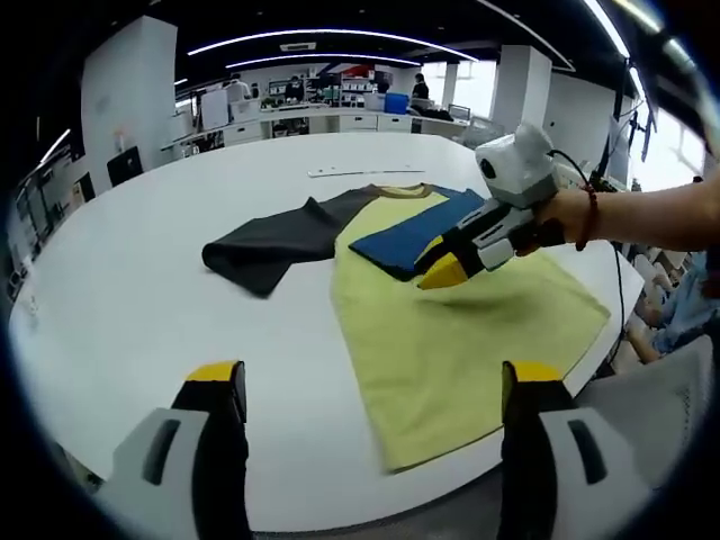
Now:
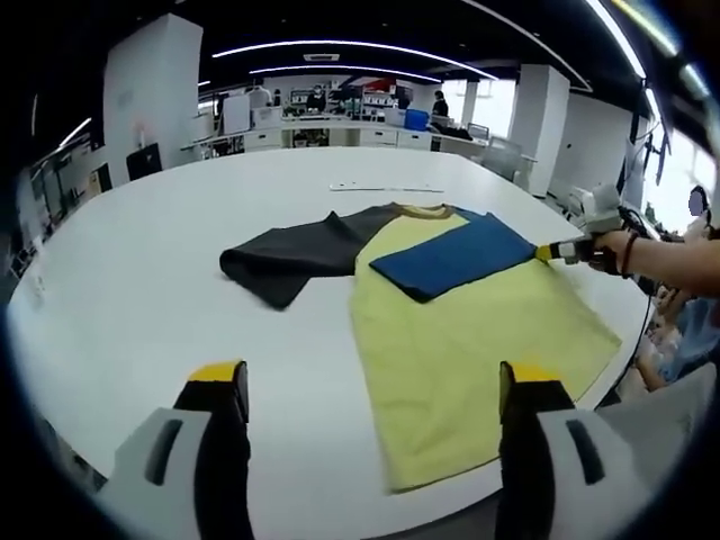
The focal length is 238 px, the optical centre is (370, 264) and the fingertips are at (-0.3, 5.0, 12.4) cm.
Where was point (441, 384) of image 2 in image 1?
[427, 360]
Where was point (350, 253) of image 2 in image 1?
[329, 237]
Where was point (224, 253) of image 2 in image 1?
[206, 247]
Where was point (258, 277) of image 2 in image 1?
[240, 267]
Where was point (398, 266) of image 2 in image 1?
[378, 246]
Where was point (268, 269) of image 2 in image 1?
[249, 259]
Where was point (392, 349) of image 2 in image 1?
[375, 328]
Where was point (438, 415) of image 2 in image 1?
[427, 393]
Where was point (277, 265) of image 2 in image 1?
[258, 254]
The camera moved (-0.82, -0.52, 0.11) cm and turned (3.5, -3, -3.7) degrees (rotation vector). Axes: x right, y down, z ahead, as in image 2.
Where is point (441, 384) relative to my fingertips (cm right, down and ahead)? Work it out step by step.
Match in image 1: (427, 360)
Lens distortion: too large to triangulate
Depth by eye ~ 18.1 cm
Right of the camera ~ 6.1 cm
Down from the camera ~ 10.4 cm
From the fingertips = (right, down, depth) - fingertips = (6.1, 10.4, 18.1) - (-0.3, 5.0, 12.4) = (6.4, 5.4, 5.7) cm
Between the fingers? no
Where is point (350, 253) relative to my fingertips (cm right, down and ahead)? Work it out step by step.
Match in image 1: (329, 237)
Lens distortion: small
Corrected for the turn = (329, 237) rotated by (-3.5, 3, 3.7) degrees = (343, 250)
Parallax in x = 343 - 350 = -7 px, too small to triangulate
Depth by eye ~ 31.8 cm
Right of the camera = (x - centre x) * depth / focal length = (350 - 370) * 31.8 / 238 = -2.7 cm
Down from the camera = (y - centre y) * depth / focal length = (253 - 264) * 31.8 / 238 = -1.5 cm
From the fingertips = (right, down, depth) - fingertips = (-2.7, -1.5, 31.8) - (-0.3, 5.0, 12.4) = (-2.4, -6.5, 19.4) cm
Between the fingers? no
